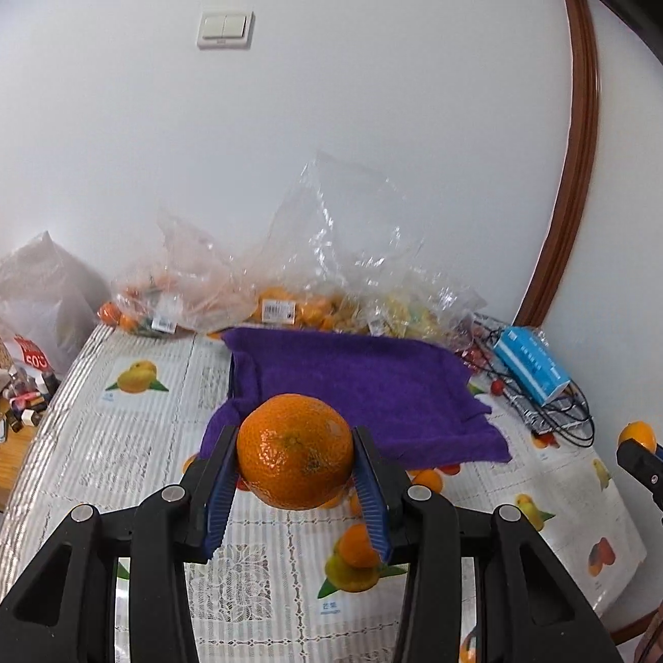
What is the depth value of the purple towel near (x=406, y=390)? Around 43.8 centimetres.
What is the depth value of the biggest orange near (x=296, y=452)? Around 9.2 centimetres.
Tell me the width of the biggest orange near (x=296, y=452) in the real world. Looks like 3.8 centimetres.
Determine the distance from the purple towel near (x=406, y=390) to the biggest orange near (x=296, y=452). I'd say 38.2 centimetres.
